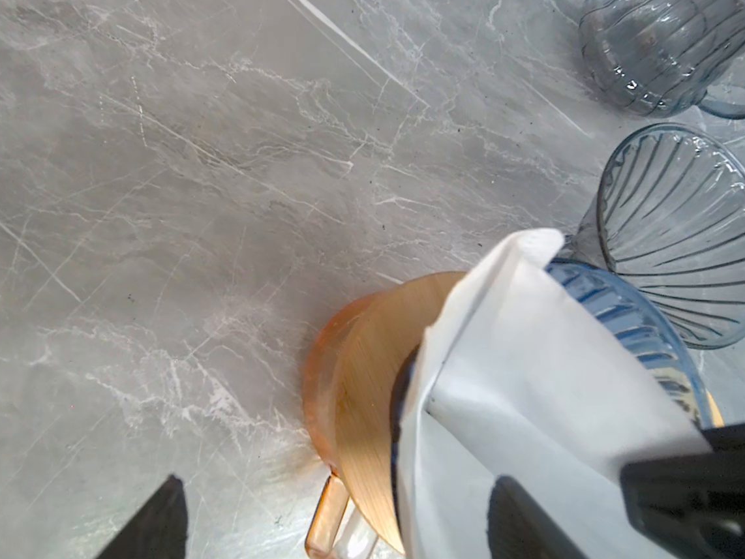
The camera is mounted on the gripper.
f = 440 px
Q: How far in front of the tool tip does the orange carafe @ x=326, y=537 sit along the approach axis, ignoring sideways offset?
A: 6 centimeters.
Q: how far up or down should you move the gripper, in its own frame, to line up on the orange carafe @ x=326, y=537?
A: 10 centimeters down.
